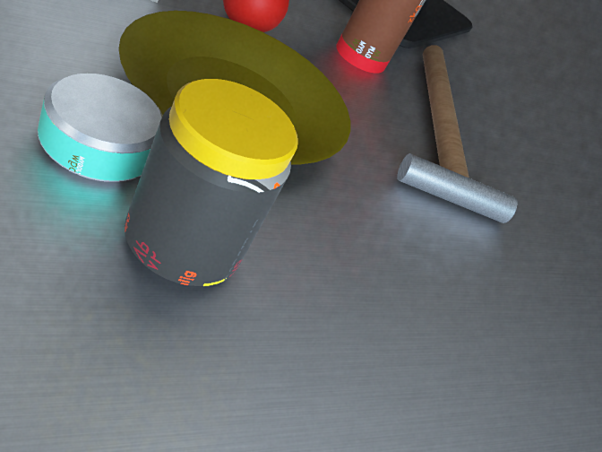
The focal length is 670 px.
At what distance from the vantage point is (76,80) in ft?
1.542

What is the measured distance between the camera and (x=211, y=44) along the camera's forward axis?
2.096ft

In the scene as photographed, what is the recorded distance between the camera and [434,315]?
0.512 m

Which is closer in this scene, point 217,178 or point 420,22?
point 217,178

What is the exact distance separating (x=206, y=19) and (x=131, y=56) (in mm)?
122

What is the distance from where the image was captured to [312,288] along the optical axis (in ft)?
1.561

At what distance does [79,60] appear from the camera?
0.548 metres

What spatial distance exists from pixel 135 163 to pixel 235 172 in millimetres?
123

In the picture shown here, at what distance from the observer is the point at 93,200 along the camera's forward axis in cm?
44.5

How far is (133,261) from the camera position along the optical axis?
42.3 cm

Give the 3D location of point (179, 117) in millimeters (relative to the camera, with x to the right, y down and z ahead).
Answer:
(-66, -59, 364)

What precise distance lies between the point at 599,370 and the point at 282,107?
0.347 m

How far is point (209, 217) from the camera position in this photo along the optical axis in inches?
15.03

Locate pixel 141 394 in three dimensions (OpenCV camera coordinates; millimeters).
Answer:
(-86, 91, 361)

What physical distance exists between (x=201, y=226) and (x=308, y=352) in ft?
0.367

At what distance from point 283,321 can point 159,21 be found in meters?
0.319

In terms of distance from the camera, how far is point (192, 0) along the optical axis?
0.706 m

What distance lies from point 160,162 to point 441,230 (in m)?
0.300

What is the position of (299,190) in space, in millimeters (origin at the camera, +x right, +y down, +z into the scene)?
(-1, -29, 550)
